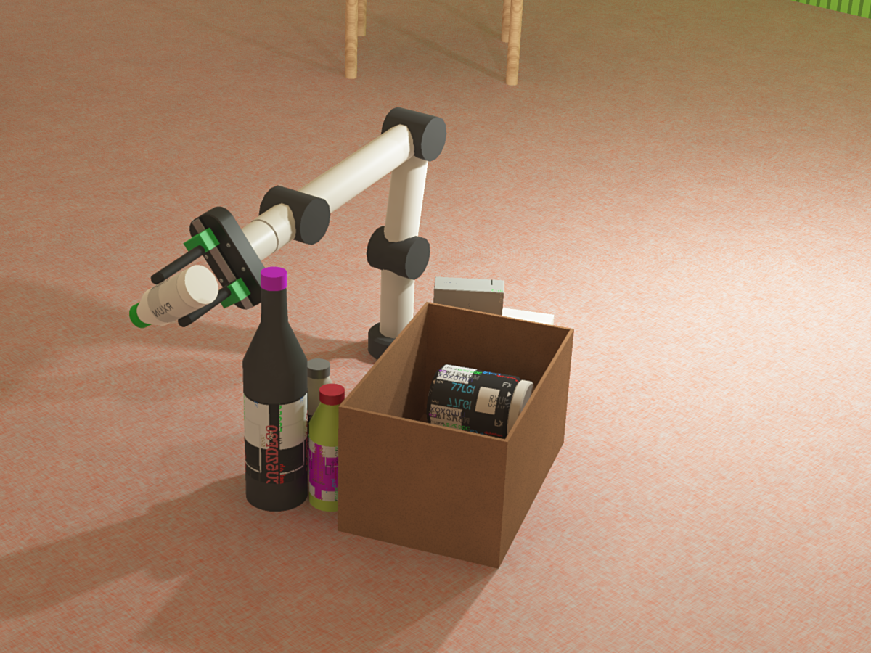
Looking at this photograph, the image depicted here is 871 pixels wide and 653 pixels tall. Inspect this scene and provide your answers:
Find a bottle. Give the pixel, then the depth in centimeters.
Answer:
[275,405], 163.8 centimeters

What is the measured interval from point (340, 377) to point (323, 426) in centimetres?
35.2

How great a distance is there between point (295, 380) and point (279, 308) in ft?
0.29

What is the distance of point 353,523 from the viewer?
166.1cm

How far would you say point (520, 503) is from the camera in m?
1.67

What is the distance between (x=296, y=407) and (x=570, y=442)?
41.3 cm

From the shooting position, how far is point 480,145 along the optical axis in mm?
2929

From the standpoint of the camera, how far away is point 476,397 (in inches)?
69.44

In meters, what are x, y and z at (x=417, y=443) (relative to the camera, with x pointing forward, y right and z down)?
(1.583, -0.020, 0.132)

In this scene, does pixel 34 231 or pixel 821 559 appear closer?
pixel 821 559

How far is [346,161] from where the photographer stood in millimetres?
1870

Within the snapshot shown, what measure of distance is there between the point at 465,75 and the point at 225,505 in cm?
188.2

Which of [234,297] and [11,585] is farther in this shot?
[234,297]

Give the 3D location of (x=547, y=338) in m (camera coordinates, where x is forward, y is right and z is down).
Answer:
(1.812, 0.144, 0.015)

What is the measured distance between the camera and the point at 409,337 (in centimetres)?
179.3

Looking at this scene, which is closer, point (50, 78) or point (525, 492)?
point (525, 492)

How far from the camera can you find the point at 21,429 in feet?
6.08

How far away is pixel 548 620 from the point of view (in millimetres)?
1538
